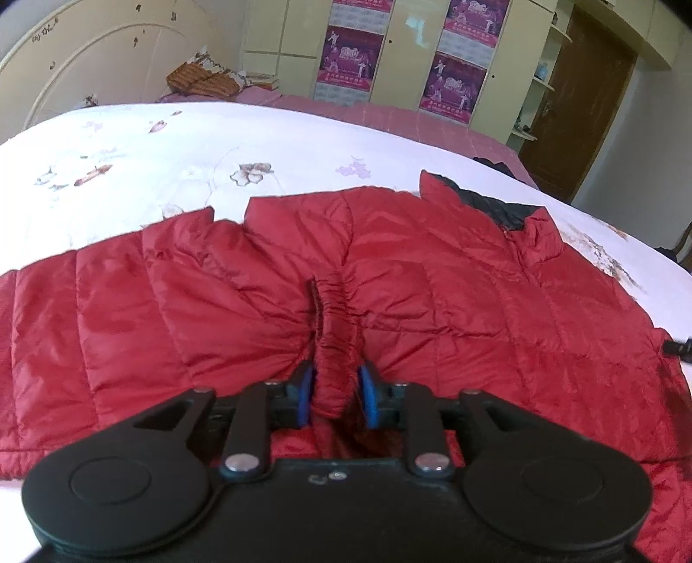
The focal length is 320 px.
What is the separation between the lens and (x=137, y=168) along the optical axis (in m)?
0.273

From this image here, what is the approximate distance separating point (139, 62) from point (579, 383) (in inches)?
62.06

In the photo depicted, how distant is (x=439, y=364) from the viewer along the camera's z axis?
0.160m

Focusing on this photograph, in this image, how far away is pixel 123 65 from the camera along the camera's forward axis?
0.789 metres

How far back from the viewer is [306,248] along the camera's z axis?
203mm

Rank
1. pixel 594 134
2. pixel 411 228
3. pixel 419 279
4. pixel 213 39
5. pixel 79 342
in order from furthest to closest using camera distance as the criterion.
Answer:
pixel 594 134 > pixel 213 39 > pixel 411 228 > pixel 419 279 > pixel 79 342

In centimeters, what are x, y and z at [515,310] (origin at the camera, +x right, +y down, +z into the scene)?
(12.1, 1.1, 19.8)

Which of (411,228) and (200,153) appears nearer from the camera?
(411,228)

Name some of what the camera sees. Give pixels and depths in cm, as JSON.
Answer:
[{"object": "floral bedsheet", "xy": [173, 165], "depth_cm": 28.5}]

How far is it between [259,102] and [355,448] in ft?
5.422

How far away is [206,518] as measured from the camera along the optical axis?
0.141 feet

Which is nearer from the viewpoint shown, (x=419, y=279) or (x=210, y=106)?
(x=419, y=279)

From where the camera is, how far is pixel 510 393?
0.511 ft

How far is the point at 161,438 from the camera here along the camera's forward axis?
0.206ft

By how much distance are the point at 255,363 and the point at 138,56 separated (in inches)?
56.62

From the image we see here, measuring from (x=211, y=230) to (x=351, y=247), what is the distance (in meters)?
0.093

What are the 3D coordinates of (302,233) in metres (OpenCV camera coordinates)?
(-0.024, -0.041, 0.211)

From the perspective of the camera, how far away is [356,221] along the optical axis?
23.4 cm
